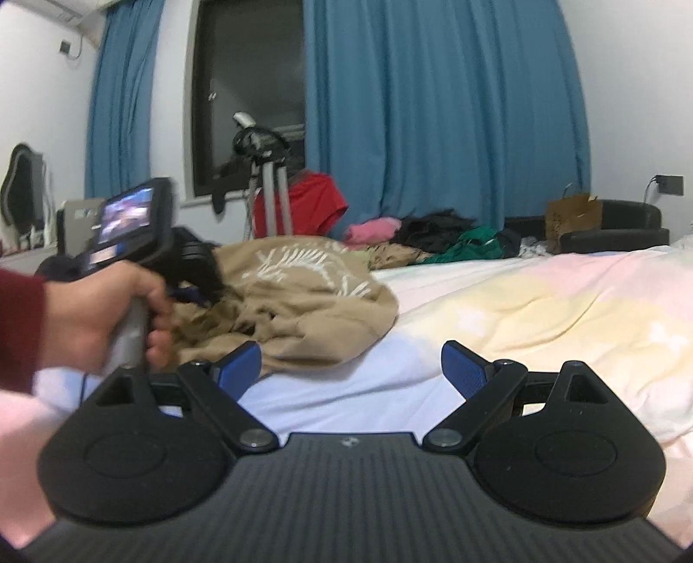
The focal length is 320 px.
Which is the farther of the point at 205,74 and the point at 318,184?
the point at 205,74

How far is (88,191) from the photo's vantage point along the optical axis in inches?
56.72

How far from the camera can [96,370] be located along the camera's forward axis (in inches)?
6.09

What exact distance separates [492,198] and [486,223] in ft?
0.468

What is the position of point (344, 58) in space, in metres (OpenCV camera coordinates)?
(-0.033, -1.106, 1.415)

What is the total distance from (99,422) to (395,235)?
143.0 centimetres

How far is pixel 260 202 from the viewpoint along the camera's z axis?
1.130 m

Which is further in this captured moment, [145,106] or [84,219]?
[145,106]

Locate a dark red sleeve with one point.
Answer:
[20, 329]

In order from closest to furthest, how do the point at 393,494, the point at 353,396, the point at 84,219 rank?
1. the point at 393,494
2. the point at 353,396
3. the point at 84,219

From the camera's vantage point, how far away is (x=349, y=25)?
1.376m

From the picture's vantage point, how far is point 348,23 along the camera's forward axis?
1.372 metres

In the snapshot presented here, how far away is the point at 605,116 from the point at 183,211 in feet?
8.302

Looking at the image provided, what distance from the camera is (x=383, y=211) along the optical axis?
1.572 meters

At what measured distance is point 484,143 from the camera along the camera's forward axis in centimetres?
157.5

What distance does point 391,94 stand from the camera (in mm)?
1480

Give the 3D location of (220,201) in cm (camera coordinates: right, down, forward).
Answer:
(-71.9, -37.8, 163.8)

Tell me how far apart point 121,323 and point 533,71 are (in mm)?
2242

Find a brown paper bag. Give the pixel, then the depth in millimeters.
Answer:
[572, 217], 1324 millimeters
